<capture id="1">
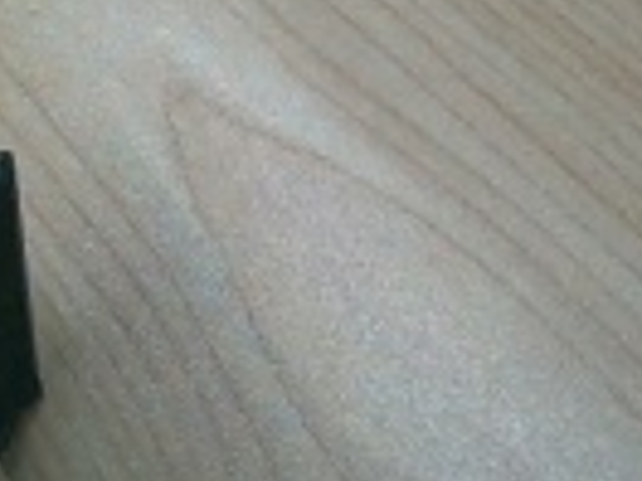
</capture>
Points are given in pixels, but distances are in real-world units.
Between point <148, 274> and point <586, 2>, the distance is 5.7 centimetres.
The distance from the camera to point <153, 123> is 11.5 centimetres.
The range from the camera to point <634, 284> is 10.5 centimetres.
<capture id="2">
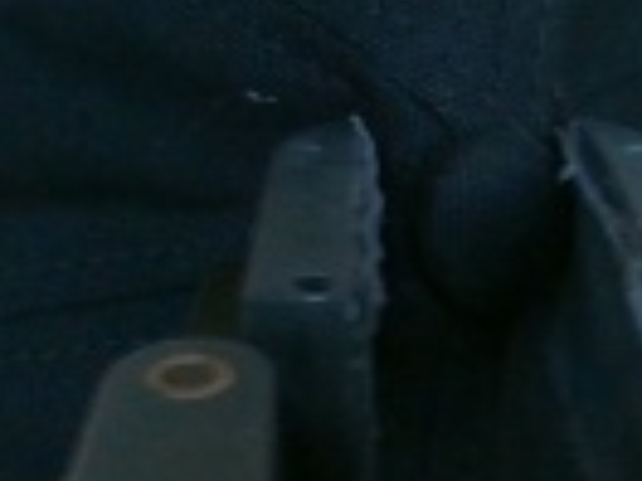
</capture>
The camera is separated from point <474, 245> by 10.6 centimetres.
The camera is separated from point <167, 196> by 12.5 centimetres.
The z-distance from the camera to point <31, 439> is 12.9 centimetres.
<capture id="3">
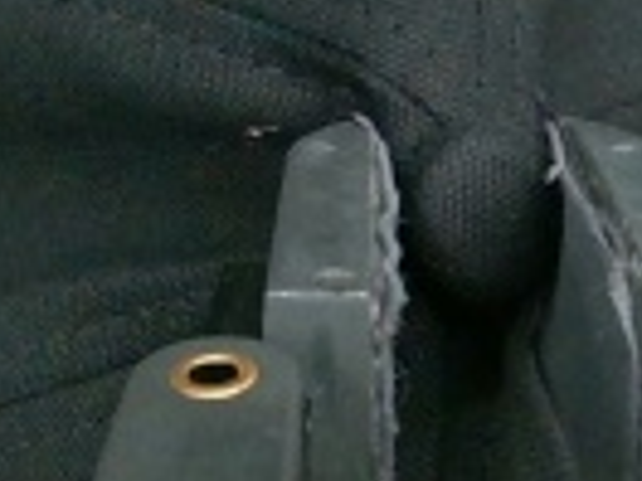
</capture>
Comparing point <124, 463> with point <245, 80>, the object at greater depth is point <245, 80>.
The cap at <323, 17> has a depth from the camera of 11.7 centimetres.
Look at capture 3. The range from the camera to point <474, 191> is 10.5 centimetres.
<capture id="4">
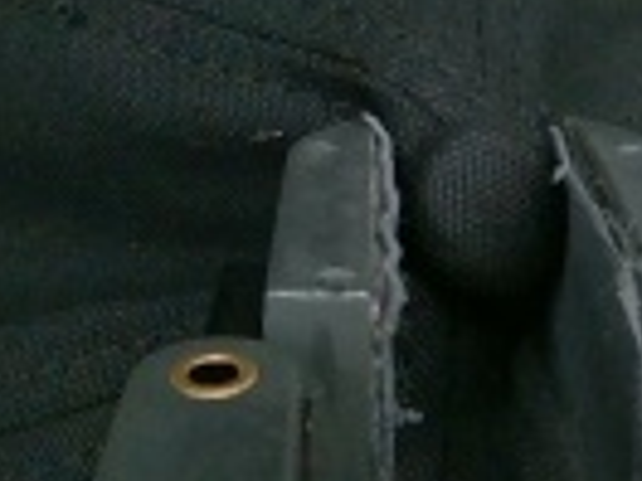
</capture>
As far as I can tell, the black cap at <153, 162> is 12.5 centimetres from the camera.
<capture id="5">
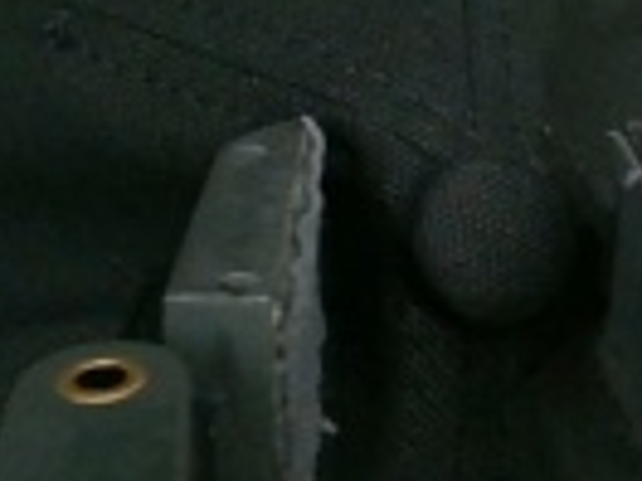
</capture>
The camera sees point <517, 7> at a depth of 12.7 centimetres.
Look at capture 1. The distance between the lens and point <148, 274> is 10.8 centimetres.
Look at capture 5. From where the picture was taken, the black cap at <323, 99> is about 11.7 centimetres away.
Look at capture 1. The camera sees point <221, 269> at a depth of 10.8 centimetres.
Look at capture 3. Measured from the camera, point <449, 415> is 11.2 centimetres away.
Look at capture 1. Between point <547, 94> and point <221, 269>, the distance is 4.0 centimetres.
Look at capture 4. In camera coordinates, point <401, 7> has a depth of 12.2 centimetres.
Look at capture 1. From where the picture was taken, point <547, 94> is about 11.4 centimetres away.
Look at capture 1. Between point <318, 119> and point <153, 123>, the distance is 1.8 centimetres.
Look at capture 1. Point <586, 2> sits 11.8 centimetres from the camera.
